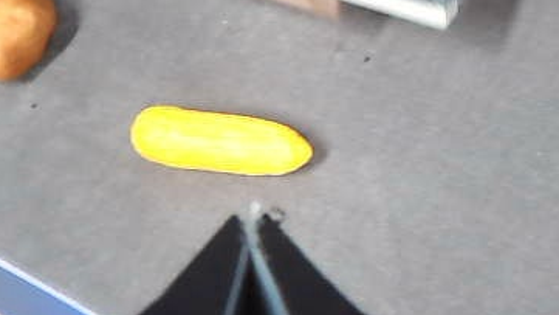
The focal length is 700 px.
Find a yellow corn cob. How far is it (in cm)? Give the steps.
Pixel: (175, 137)
Opposite edges: (132, 131), (310, 155)
Size in the image = √((310 - 132)² + (155 - 131)²) = 180 px
Actual size ≈ 13.2 cm
Depth = focal length × actual size / size in the image = 700 × 13.2 / 180 = 51.3 cm
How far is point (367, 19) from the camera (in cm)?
55.2
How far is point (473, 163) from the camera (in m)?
0.48
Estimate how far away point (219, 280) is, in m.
0.10
